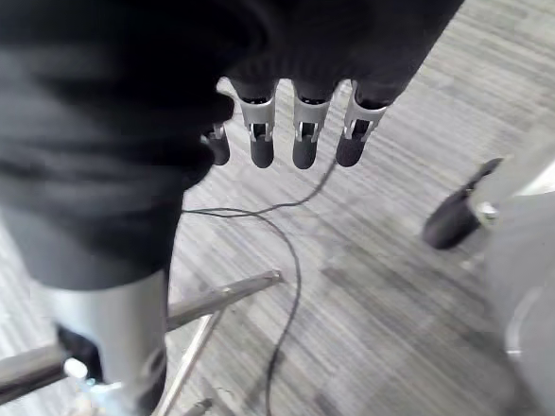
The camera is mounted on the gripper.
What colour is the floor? The floor is grey.
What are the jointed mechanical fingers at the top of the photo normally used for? They are normally used for gripping and handling objects.
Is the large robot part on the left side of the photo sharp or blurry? It looks blurry.
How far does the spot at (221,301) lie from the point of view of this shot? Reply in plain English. I'd estimate 43.5cm.
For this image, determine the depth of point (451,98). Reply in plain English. Depth: 53.9cm.
